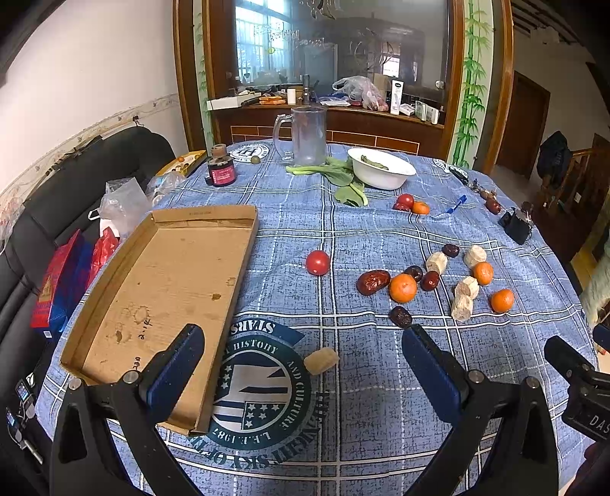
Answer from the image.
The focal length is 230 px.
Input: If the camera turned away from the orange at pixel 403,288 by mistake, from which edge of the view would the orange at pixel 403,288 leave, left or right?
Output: right
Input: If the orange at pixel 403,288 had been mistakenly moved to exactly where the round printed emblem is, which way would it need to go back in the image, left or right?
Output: right
